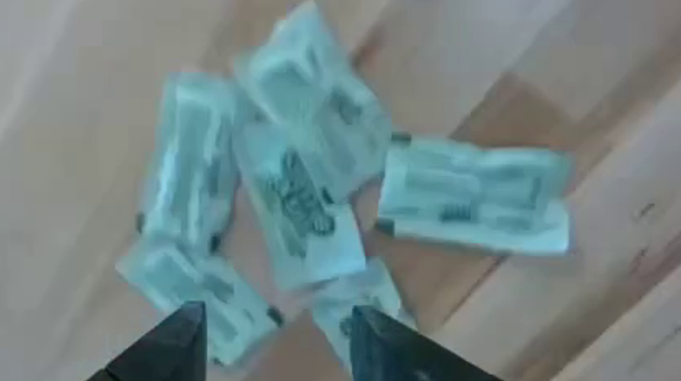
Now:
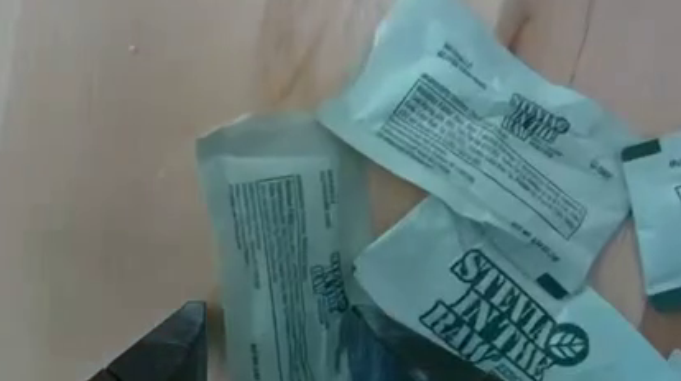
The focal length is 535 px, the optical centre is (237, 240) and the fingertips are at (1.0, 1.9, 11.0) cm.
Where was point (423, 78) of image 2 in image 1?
[292, 62]
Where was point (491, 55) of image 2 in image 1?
[330, 62]
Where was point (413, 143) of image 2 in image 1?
[277, 96]
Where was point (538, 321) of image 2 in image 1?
[313, 204]
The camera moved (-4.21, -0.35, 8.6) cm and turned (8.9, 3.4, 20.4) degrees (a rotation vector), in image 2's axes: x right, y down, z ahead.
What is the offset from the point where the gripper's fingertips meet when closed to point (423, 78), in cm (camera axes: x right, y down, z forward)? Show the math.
Match in image 1: (292, 62)
Lens distortion: small
With the camera's turn undone = (292, 62) rotated by (-8.9, -3.4, -20.4) degrees = (211, 147)
Disparity in x = 211 - 423 = -212 px
Pixels from centre = 211 - 237 = -26 px
Depth = (focal length * move right - pixels from centre * move ahead) / disparity = (535 * (-4.21) - (-26) * 8.6) / (-212) = (-2252.35 - (-223.6)) / (-212) = -2028.75 / (-212) = 9.6 cm
Right of the camera = (x - centre x) * depth / focal length = (423 - 237) * 9.6 / 535 = 3.3 cm
Down from the camera = (y - centre y) * depth / focal length = (78 - 240) * 9.6 / 535 = -2.9 cm
From the fingertips = (right, down, depth) - fingertips = (3.3, -2.9, 9.6) - (1.0, 1.9, 11.0) = (2.3, -4.8, -1.4) cm
Is that point where the fingertips would close? no
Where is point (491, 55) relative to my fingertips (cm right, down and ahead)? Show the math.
Match in image 1: (330, 62)
Lens distortion: small
With the camera's turn undone = (330, 62) rotated by (-8.9, -3.4, -20.4) degrees = (245, 135)
Disparity in x = 245 - 491 = -246 px
Pixels from centre = 245 - 237 = 8 px
Depth = (focal length * move right - pixels from centre * move ahead) / disparity = (535 * (-4.21) - 8 * 8.6) / (-246) = (-2252.35 - 68.8) / (-246) = -2321.15 / (-246) = 9.4 cm
Right of the camera = (x - centre x) * depth / focal length = (491 - 237) * 9.4 / 535 = 4.5 cm
Down from the camera = (y - centre y) * depth / focal length = (55 - 240) * 9.4 / 535 = -3.3 cm
From the fingertips = (right, down, depth) - fingertips = (4.5, -3.3, 9.4) - (1.0, 1.9, 11.0) = (3.5, -5.2, -1.6) cm
Is that point where the fingertips would close? no
